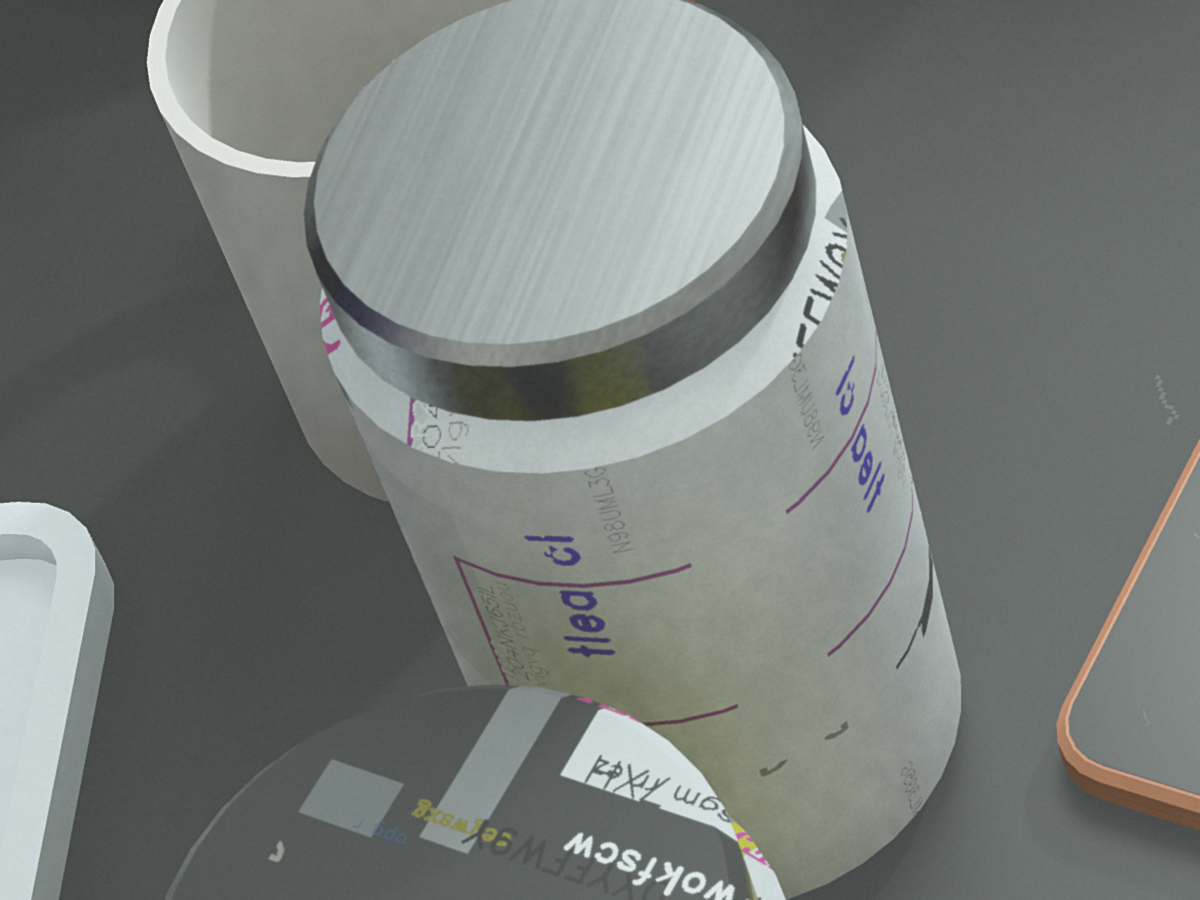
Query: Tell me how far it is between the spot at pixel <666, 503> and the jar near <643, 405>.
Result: 0.016 meters
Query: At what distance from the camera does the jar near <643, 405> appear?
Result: 0.462 meters
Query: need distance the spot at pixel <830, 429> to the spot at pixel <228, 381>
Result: 0.189 meters
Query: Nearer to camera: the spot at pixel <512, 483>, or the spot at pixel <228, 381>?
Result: The spot at pixel <512, 483>
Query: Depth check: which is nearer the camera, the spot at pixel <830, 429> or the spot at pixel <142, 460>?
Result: The spot at pixel <830, 429>
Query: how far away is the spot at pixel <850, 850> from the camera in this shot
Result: 0.541 meters
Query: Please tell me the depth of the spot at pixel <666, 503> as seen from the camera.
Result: 0.470 meters
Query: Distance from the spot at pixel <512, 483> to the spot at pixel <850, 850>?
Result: 0.104 meters
